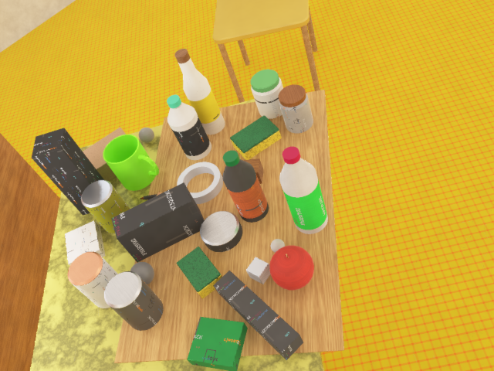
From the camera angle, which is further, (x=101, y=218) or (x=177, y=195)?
(x=101, y=218)

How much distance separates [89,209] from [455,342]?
4.112 ft

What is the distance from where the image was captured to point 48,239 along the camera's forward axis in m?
1.44

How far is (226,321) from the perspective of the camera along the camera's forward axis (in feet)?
3.04

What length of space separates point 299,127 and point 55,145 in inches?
21.11

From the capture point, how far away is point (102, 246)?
3.760 ft

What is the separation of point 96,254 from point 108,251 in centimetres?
14.4

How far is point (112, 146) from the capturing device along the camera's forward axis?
1218 millimetres

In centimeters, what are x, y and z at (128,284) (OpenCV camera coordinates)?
(-21.6, 17.9, 93.4)

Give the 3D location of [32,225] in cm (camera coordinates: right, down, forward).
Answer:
(-57.8, 10.7, 138.4)

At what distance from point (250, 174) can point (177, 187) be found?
0.17 metres

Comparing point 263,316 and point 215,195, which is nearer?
point 263,316

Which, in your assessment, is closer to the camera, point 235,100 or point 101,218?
point 101,218

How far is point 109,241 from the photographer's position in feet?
3.81

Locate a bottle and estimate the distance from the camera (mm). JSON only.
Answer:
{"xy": [187, 129], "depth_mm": 1165}

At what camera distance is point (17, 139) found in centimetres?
302.6

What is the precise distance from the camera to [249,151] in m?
1.18

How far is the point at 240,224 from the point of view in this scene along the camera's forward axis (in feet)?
3.49

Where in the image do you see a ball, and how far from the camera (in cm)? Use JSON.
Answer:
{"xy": [143, 271], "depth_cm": 102.4}
